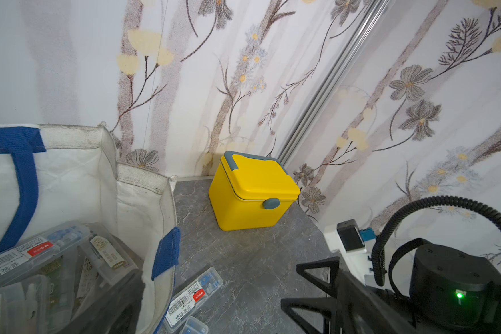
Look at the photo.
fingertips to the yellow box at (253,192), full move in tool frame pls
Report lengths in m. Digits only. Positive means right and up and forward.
[0.031, -0.154, 0.309]
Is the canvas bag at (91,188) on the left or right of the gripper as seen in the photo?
left
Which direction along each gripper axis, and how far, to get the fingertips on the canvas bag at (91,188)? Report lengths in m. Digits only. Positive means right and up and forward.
[-0.227, -0.068, 0.186]
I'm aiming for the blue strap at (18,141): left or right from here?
left
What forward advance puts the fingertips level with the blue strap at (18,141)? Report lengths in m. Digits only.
0.133
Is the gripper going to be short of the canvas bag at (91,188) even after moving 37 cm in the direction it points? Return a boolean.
false
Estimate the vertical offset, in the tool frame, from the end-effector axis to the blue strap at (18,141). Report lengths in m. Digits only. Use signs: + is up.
0.022
